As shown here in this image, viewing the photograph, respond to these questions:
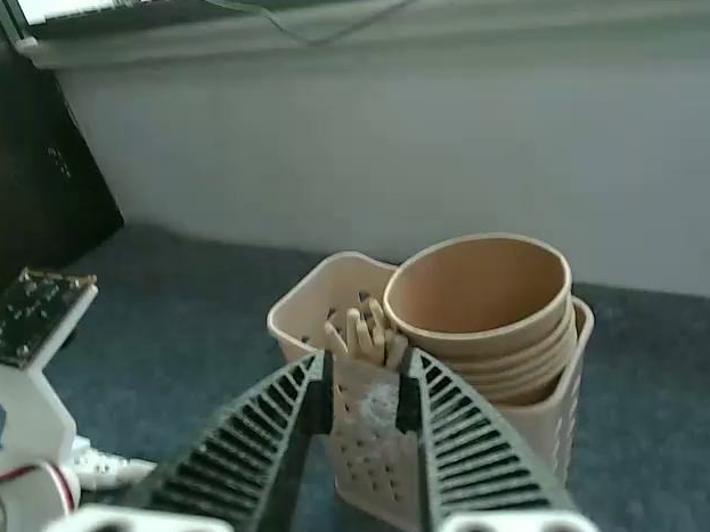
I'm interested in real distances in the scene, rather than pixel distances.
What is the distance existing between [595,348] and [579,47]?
0.227 metres

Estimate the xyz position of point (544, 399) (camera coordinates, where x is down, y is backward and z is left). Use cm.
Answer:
(5.2, -19.8, -7.3)

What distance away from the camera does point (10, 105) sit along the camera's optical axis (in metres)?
0.614

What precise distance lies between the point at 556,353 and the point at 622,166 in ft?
0.878

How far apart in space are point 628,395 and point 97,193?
685mm

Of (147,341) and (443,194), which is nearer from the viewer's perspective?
(443,194)

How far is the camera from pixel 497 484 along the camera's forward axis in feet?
0.273

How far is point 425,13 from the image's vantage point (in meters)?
0.369

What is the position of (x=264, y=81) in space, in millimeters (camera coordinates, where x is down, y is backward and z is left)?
(-180, -503, 87)

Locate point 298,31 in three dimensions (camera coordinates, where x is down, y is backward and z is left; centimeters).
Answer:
(-18.9, -41.7, 4.6)

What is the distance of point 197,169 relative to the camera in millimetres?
628

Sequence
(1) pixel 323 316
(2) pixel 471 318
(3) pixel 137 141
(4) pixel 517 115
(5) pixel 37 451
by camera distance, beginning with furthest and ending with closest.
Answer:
(3) pixel 137 141 > (4) pixel 517 115 > (1) pixel 323 316 > (2) pixel 471 318 > (5) pixel 37 451

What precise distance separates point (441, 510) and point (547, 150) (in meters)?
0.390

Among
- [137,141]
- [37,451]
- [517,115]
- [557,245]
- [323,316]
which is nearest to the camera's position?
[37,451]

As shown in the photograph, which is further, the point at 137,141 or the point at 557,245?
the point at 137,141

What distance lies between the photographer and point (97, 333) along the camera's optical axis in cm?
56.0

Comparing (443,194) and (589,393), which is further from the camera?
(443,194)

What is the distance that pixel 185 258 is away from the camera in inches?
26.13

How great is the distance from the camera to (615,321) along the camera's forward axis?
0.428 m

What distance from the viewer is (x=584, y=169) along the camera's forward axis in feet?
1.352

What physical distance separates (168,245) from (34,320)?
551 millimetres

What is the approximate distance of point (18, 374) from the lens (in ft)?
0.561

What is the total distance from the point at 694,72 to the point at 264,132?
381 millimetres
